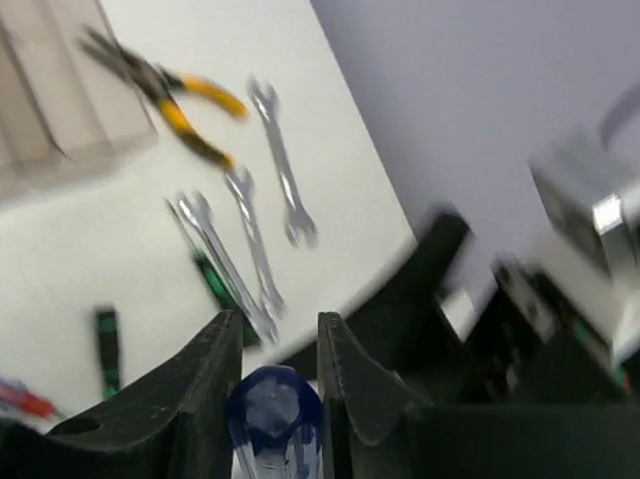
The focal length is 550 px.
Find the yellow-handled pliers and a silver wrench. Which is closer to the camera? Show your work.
Yellow-handled pliers: pixel (158, 82), depth ≈ 48.0 cm
Silver wrench: pixel (300, 227), depth ≈ 56.6 cm
Compare the depths: 48.0 < 56.6
Answer: yellow-handled pliers
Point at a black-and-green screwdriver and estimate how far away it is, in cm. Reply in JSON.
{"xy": [204, 263], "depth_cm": 47.3}
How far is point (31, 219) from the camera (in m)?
0.383
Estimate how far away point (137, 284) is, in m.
0.428
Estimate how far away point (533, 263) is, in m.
0.255
